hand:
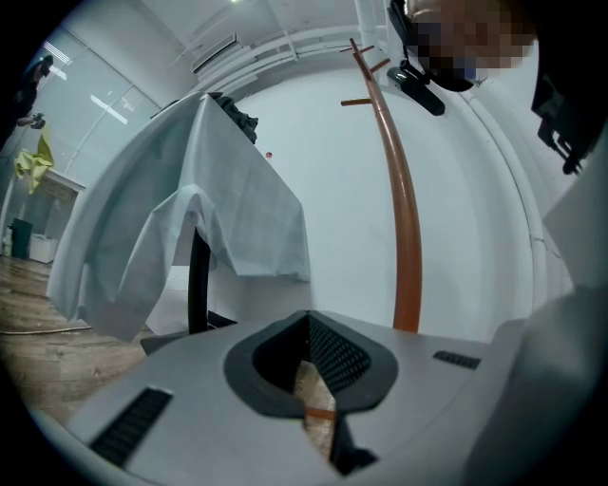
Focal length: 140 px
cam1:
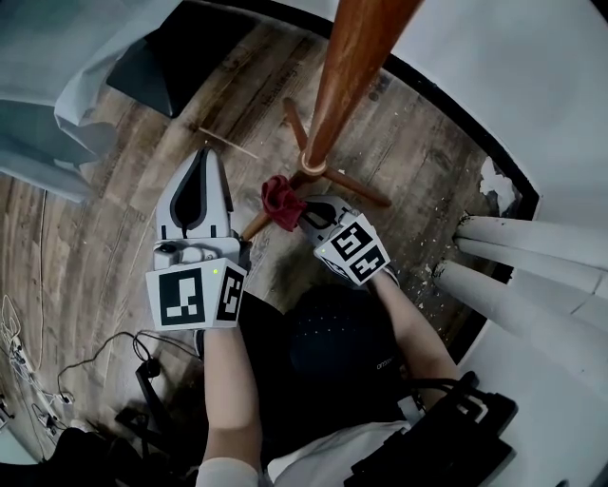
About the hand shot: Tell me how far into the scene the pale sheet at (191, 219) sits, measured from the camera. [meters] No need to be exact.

The camera is 0.13 m from the pale sheet at (191, 219).

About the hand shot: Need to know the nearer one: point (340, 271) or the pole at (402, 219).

The pole at (402, 219), I think.

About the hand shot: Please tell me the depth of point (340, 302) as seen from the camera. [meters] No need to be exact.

Estimated at 0.59 m.

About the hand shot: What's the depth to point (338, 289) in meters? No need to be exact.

Maybe 0.61 m.

